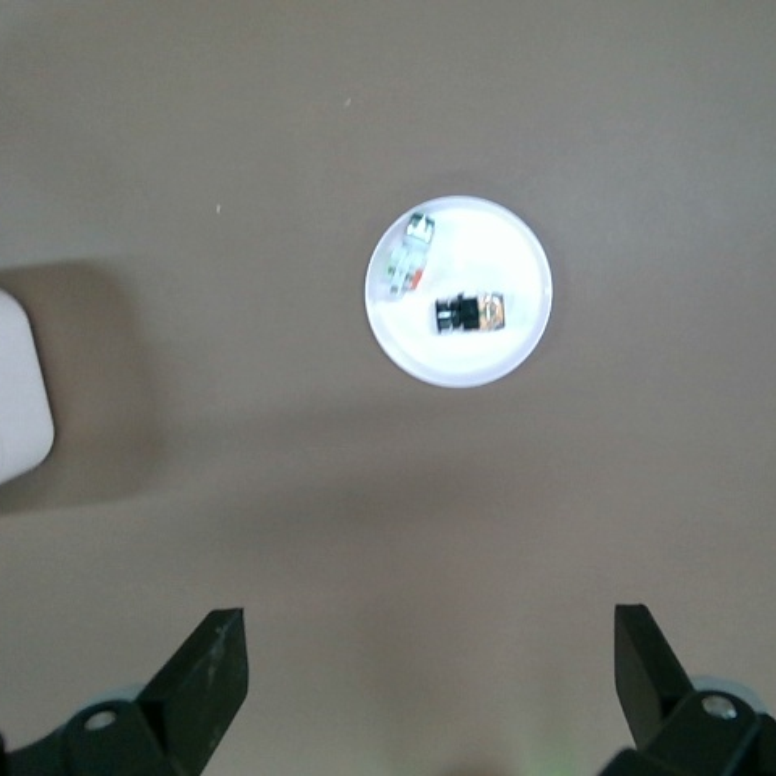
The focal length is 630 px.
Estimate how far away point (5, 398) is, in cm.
58.4
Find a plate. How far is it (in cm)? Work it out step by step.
Position in the image: (484, 251)
Edge pixels: (459, 196), (459, 387)
Size in the image = 387 - 196 = 191 px
Actual size ≈ 18.8 cm
Distance from the camera = focal length · actual size / size in the image = 630 · 18.8 / 191 = 62.0 cm
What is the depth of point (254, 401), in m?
0.656
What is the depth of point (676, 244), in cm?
61.8
